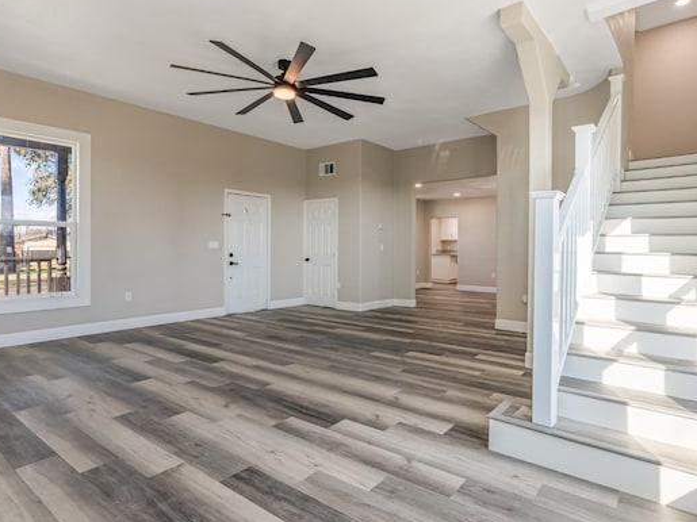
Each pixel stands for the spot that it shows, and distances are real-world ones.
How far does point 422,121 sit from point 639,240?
3702 mm

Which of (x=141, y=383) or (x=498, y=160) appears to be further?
(x=498, y=160)

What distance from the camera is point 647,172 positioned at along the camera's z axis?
4252 millimetres

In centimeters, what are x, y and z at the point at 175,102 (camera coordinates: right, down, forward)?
(-232, -214, 548)

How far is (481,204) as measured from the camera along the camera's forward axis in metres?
10.8

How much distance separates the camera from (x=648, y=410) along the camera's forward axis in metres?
1.90

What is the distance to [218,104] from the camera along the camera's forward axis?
5.55 metres

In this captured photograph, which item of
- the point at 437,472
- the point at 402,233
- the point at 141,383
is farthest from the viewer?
the point at 402,233

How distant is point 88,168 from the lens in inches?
206

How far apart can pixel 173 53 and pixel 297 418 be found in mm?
3709

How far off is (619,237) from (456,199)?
8.18 m

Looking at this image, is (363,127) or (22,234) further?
(363,127)

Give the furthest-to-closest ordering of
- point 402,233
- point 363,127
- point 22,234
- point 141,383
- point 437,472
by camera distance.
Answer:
point 402,233 > point 363,127 > point 22,234 > point 141,383 > point 437,472

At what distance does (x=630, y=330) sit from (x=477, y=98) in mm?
3712

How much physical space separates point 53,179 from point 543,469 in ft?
19.3

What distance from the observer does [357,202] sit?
723 centimetres

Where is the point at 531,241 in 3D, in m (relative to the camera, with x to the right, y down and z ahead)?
(1.54, -0.16, 3.25)

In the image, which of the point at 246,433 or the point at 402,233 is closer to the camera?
the point at 246,433

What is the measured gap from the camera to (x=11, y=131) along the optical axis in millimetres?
4727

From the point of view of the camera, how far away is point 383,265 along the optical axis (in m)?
7.73

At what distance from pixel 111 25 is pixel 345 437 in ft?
12.9

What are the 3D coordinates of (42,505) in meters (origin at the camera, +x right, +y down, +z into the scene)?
(-1.34, 1.08, 1.87)

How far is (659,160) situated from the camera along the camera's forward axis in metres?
4.46
